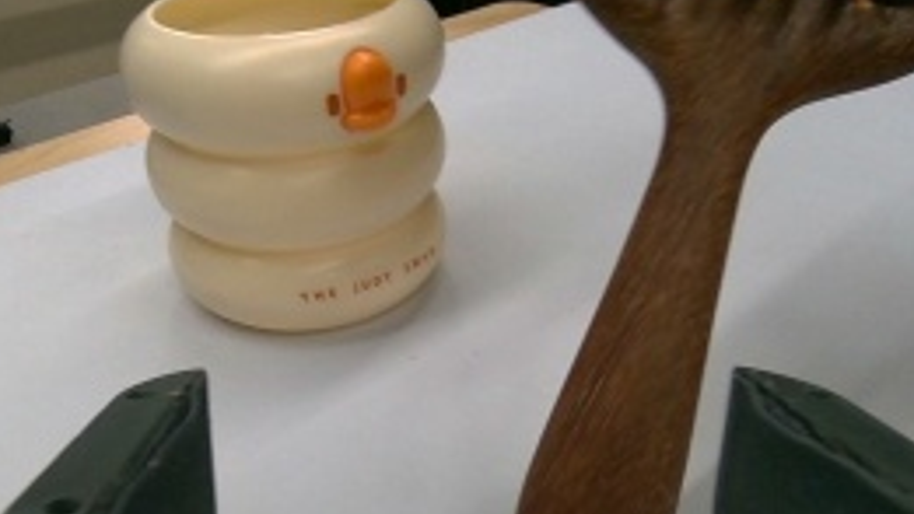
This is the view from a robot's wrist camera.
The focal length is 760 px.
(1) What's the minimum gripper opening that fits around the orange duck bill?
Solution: 17 mm
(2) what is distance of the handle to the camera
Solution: It's 138 mm away.
